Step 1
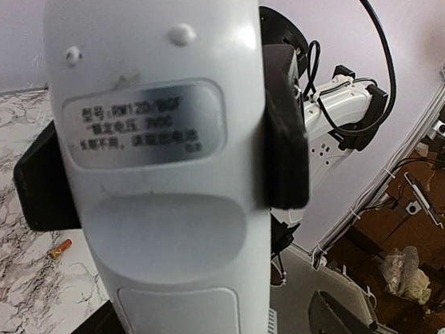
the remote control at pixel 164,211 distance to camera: 55 mm.
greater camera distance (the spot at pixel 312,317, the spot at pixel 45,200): The spot at pixel 312,317.
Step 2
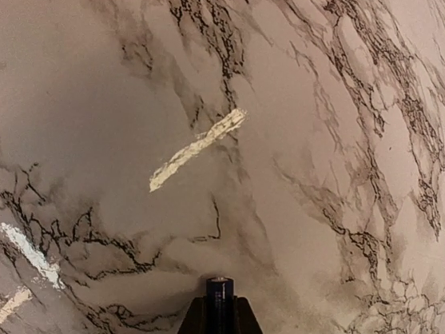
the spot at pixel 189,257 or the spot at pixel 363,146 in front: The spot at pixel 189,257.
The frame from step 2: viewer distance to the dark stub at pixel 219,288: 92 mm.
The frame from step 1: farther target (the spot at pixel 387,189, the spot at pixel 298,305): The spot at pixel 387,189.
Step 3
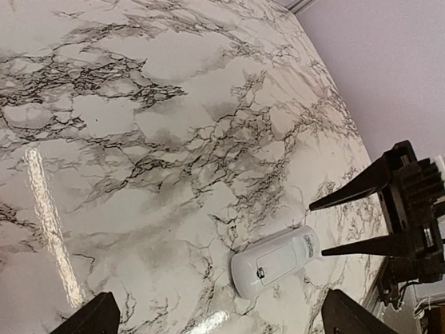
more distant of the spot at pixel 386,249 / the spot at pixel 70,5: The spot at pixel 70,5.
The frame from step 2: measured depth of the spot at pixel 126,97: 86 mm.
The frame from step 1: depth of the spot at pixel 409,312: 1872 mm.
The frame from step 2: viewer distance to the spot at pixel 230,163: 100 mm.
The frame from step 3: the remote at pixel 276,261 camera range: 250 mm.
